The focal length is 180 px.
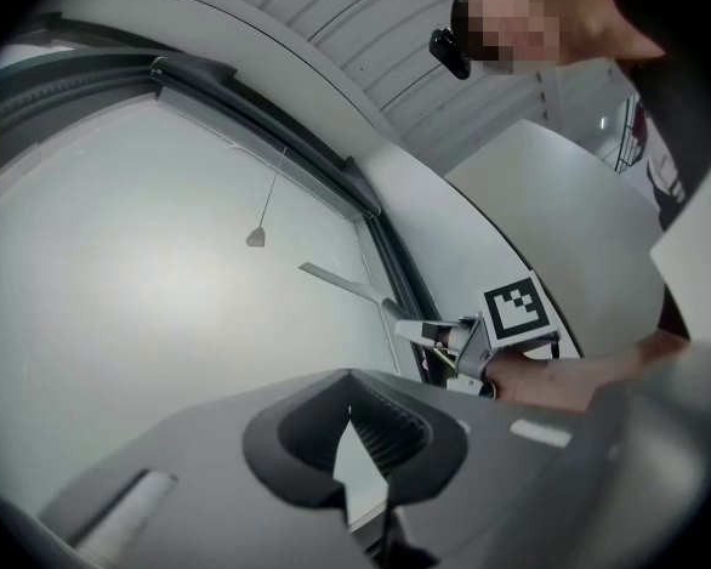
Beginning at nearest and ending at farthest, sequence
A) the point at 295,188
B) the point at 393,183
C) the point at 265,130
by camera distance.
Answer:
the point at 265,130
the point at 295,188
the point at 393,183

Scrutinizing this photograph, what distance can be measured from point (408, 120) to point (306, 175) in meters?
1.363

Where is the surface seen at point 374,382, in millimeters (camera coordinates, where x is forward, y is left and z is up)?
(87, -10, -50)

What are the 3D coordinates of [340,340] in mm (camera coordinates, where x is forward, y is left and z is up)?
(303, 26, -95)

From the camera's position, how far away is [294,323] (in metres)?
0.251

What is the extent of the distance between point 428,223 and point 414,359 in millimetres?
416

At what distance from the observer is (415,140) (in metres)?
1.319

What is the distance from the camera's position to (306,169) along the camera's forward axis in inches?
17.37

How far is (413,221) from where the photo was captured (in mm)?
601

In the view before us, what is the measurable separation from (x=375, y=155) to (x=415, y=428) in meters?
1.170

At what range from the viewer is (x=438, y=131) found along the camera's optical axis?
1272 millimetres

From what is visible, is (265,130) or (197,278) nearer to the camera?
(197,278)

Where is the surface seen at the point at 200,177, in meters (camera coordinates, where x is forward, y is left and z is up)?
(0.234, 0.270, 0.188)

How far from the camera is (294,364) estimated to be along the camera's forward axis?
0.707ft

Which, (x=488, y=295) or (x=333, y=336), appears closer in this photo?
(x=488, y=295)

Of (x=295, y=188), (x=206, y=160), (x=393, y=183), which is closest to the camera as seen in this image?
(x=206, y=160)

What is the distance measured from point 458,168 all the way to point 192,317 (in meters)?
0.799

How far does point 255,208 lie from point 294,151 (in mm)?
224

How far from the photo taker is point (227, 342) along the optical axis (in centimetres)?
16.7

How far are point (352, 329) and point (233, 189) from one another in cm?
35.4

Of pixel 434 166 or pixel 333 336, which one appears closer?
pixel 333 336

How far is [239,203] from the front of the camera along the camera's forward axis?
0.283 meters

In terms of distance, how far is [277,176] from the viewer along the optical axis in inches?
17.20
